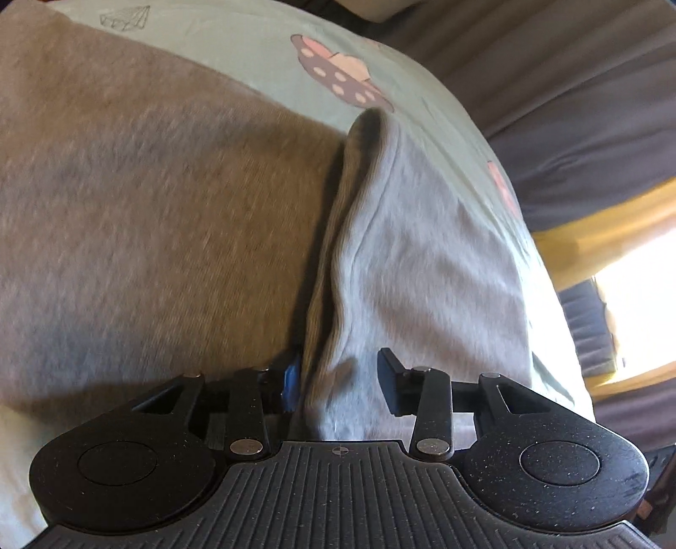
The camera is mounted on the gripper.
Could you estimate how far the pale green bedsheet at pixel column 262, row 55 is from the camera (cm)?
24.8
How much farther off is the point at column 403, row 319 than the point at column 167, row 268 (cm)?
3.7
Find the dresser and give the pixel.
not visible
